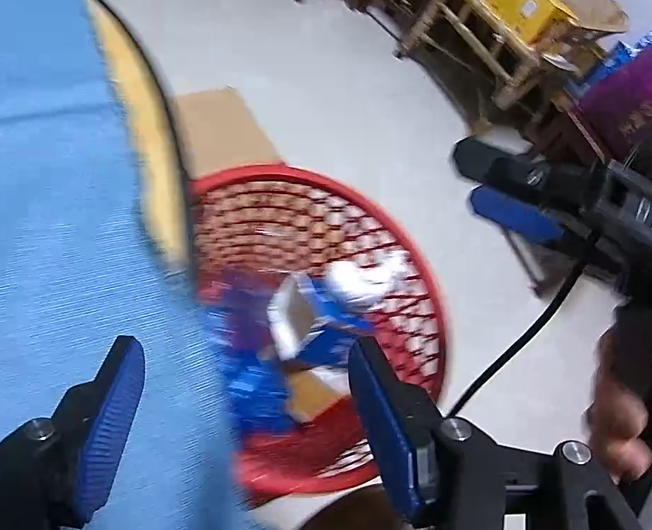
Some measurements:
**Question:** Which is closer to where the photo was taken from, the point at (x=205, y=95) or the point at (x=438, y=507)? Tell me briefly.
**Answer:** The point at (x=438, y=507) sits closer.

**Question:** Could you work out the distance between the blue-white box at (x=308, y=307) and the point at (x=325, y=71), in millimetres? Tell me briefly.
**Answer:** It comes to 1263 millimetres.

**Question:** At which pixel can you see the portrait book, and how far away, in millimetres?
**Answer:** The camera can't see the portrait book from here.

